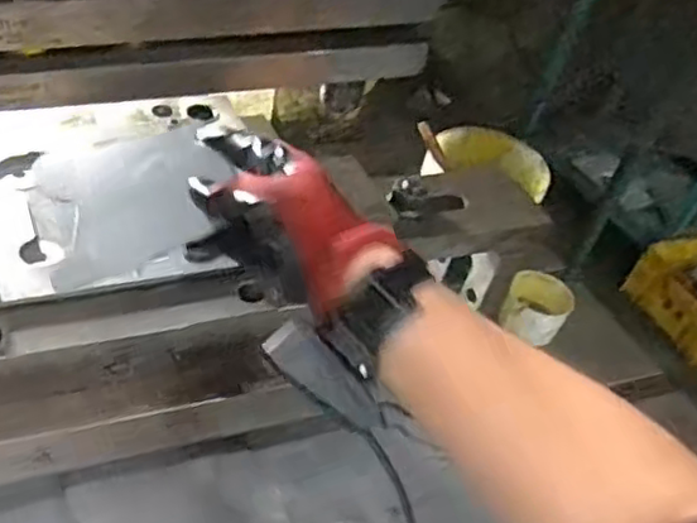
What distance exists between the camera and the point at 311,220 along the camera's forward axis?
0.442 meters

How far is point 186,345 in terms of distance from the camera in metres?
0.535

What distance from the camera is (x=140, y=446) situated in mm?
533

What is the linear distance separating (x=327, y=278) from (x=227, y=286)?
121mm

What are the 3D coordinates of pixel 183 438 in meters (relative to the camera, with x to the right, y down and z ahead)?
(-0.121, 0.128, 0.543)

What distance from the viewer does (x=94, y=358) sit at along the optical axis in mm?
510

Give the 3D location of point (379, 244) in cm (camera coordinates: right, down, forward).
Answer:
(1.3, -1.0, 44.3)

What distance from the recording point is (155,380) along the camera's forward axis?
531 mm

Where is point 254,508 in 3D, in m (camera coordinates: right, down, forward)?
(-0.075, 0.187, 0.585)

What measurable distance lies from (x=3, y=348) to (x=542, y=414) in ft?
1.069

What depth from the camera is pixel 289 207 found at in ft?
1.458

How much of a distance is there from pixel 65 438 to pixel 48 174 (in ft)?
0.624

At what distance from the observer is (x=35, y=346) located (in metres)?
0.487

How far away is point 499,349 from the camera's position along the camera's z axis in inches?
15.94

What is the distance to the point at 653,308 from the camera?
2253mm

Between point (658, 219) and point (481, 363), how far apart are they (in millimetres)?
2113

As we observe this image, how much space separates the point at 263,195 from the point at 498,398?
0.556 ft
